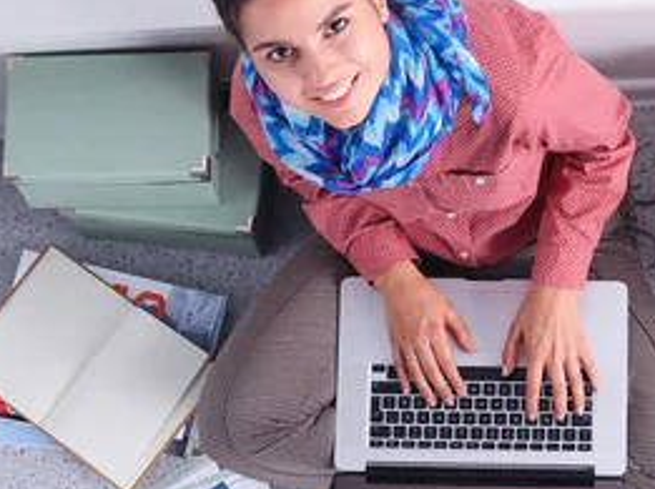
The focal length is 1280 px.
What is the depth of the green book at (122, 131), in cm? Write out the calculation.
Opposite edges: (3, 131), (216, 131)
Actual span ≈ 23.8 cm
Span in the image = 216 - 3 = 213 px
Depth = focal length · actual span / span in the image = 1280 · 23.8 / 213 = 143.0 cm
